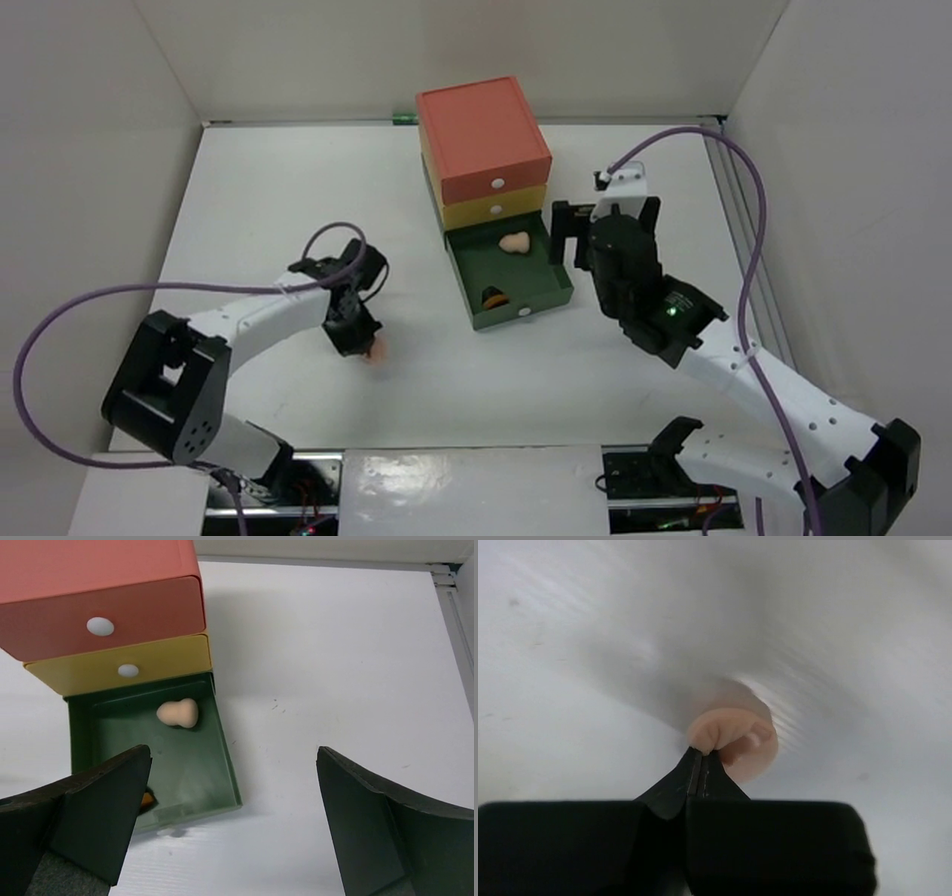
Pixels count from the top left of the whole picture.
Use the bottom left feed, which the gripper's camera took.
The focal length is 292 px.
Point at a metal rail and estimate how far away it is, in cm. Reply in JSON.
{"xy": [459, 629], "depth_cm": 50.2}
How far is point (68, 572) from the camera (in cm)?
23.2
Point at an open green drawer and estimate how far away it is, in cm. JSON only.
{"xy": [226, 763], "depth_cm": 39.4}
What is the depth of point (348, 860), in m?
0.10
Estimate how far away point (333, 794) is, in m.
0.12
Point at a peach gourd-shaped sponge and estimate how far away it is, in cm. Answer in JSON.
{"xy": [178, 714], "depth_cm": 39.4}
